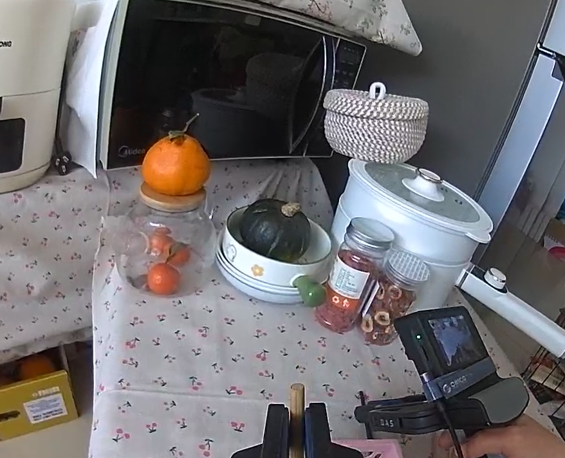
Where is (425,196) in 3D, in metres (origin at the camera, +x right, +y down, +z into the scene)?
(0.205, -0.053, 0.551)

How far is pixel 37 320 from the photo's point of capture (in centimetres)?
52.6

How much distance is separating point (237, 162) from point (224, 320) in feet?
1.100

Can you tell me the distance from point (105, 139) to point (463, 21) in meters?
0.724

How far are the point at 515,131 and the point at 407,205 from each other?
390 millimetres

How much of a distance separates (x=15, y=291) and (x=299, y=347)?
0.431 metres

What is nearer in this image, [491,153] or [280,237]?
[280,237]

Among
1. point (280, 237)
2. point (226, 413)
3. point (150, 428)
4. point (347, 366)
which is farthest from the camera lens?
point (280, 237)

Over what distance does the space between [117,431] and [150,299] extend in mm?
195

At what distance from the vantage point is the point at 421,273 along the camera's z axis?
0.471 metres

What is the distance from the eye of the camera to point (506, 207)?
703mm

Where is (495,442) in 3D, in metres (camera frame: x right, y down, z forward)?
(0.169, 0.160, 0.242)

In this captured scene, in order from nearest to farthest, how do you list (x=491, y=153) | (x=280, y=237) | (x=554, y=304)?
1. (x=280, y=237)
2. (x=491, y=153)
3. (x=554, y=304)

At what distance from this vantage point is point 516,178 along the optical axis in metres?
0.682

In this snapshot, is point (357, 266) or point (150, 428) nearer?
point (150, 428)

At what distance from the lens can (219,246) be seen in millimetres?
542

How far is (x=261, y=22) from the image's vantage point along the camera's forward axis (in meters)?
0.538

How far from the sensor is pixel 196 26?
0.480 metres

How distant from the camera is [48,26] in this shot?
1.353ft

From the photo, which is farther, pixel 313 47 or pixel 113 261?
pixel 313 47

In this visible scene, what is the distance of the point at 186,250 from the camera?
0.555 meters

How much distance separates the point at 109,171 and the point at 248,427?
0.381 m

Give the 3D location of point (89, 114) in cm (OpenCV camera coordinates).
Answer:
(-26.6, -17.3, 49.2)
